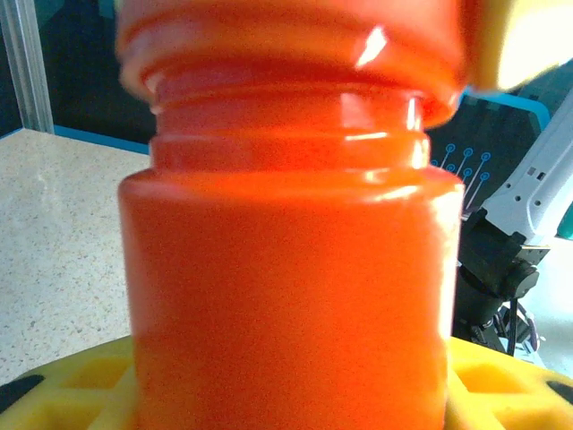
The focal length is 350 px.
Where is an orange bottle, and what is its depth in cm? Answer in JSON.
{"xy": [289, 219], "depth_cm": 4.4}
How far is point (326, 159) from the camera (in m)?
0.047
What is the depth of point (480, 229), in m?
0.393
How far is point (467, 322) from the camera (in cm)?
43.7
